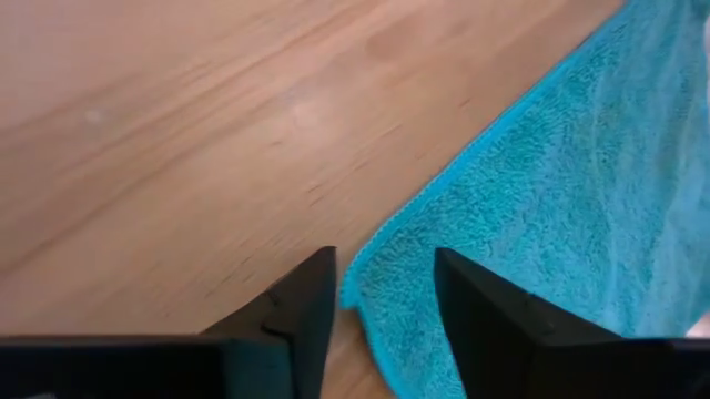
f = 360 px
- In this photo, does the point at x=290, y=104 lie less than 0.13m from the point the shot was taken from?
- Yes
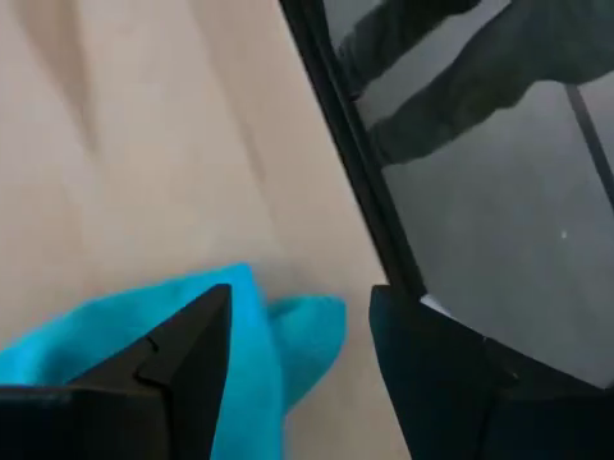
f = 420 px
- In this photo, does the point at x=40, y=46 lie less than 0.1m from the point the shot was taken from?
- No
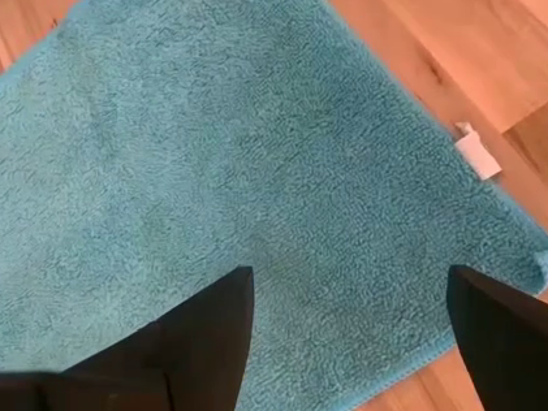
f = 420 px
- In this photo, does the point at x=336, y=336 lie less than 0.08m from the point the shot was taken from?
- No
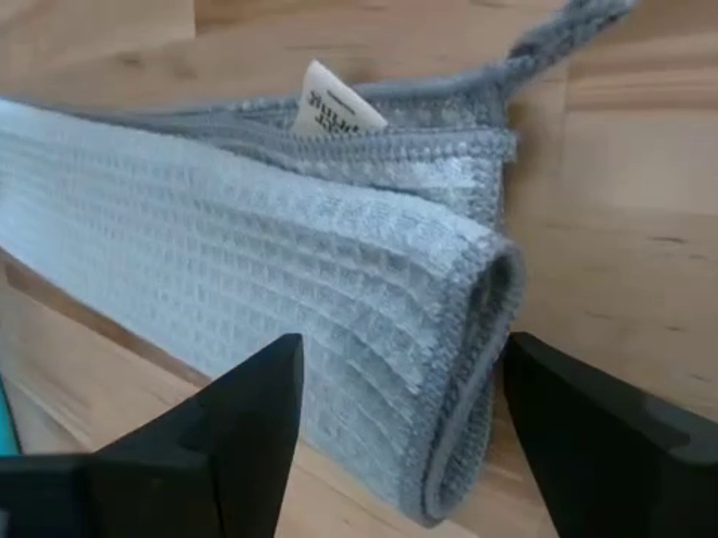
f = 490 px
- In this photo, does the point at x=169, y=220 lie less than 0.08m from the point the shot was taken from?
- No
